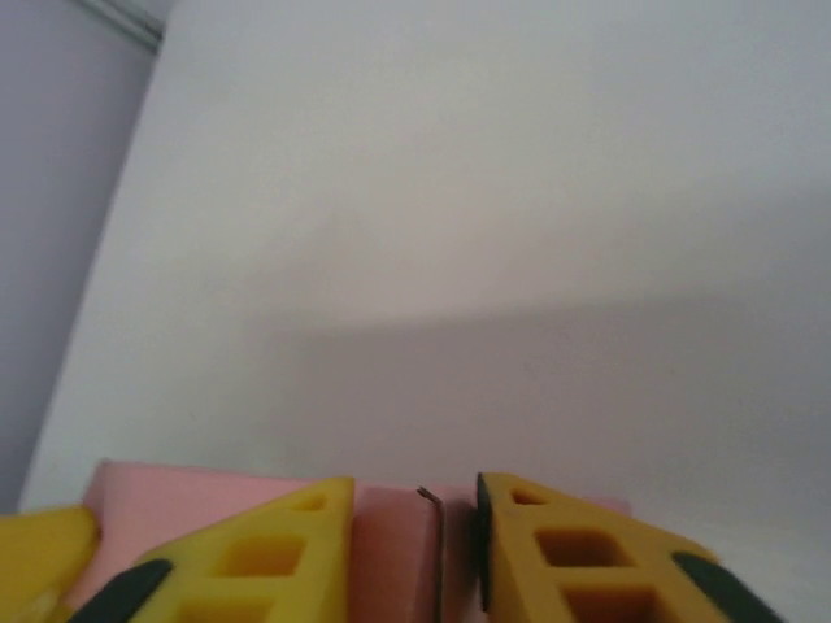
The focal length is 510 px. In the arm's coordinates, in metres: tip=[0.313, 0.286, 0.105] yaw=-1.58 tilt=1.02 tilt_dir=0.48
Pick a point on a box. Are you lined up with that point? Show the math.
Box: at (169, 487)
Spot straight below the gripper: (422, 503)
Error right in the picture ~ -0.076 m
Error up in the picture ~ 0.005 m
Picture right, in the arm's axes = (cos(yaw), sin(yaw)) = (cos(-1.58), sin(-1.58)) = (-0.009, -1.000)
Picture up, in the arm's axes = (-sin(yaw), cos(yaw)) = (1.000, -0.009)
Move = error right * picture right + error up * picture up = -0.076 * (-0.009, -1.000) + 0.005 * (1.000, -0.009) = (0.006, 0.076) m
Target = tip + move = (0.313, 0.286) + (0.006, 0.076) = (0.319, 0.362) m
Length of the move = sqrt(0.006**2 + 0.076**2) = 0.076 m
Lined up (within 0.02 m)? 0.076 >= 0.02, so no
